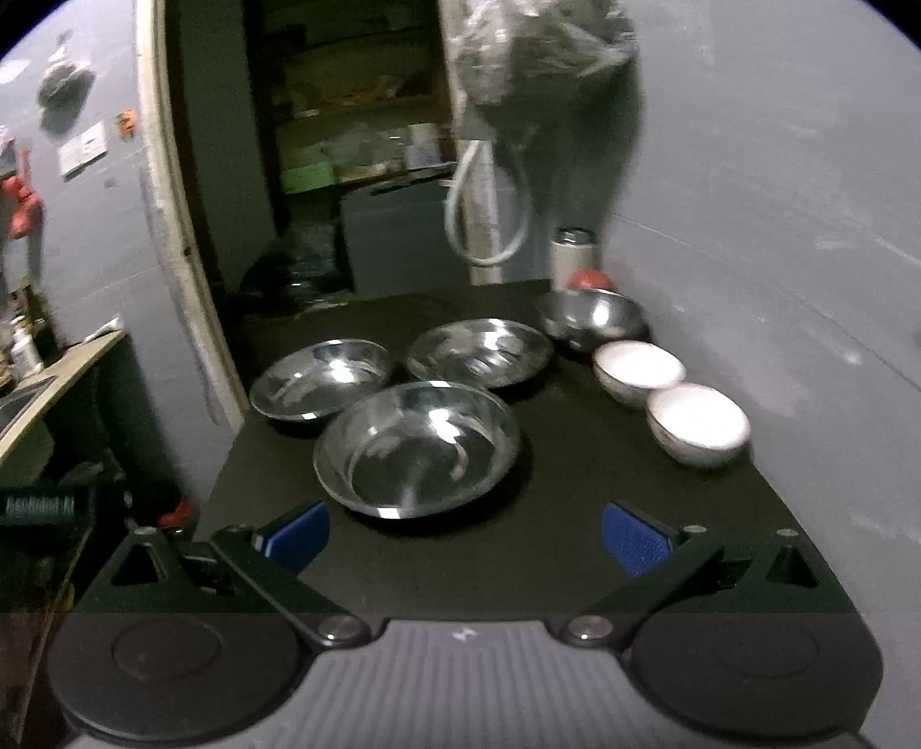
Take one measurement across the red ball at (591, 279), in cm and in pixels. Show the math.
Physical size ~ 6.1 cm
Edges: (569, 278), (613, 280)
Size in the image = sqrt((613 - 569)**2 + (280 - 278)**2) = 44 px
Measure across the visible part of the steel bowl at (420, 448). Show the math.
Physical size ~ 16.3 cm
Edges: (316, 472), (518, 427)
Size in the image = sqrt((518 - 316)**2 + (472 - 427)**2) = 207 px
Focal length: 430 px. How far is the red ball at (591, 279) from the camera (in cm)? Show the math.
Distance = focal length * physical size / size in the image = 430 * 6.1 / 44 = 59.6 cm
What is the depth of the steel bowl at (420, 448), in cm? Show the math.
Distance = focal length * physical size / size in the image = 430 * 16.3 / 207 = 33.9 cm
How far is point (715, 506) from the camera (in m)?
0.282
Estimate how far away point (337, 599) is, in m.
0.249
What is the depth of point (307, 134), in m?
1.717
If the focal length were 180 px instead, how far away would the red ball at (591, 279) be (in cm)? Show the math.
Distance = focal length * physical size / size in the image = 180 * 6.1 / 44 = 25.0 cm
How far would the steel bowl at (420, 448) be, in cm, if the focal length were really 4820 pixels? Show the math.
Distance = focal length * physical size / size in the image = 4820 * 16.3 / 207 = 379.5 cm
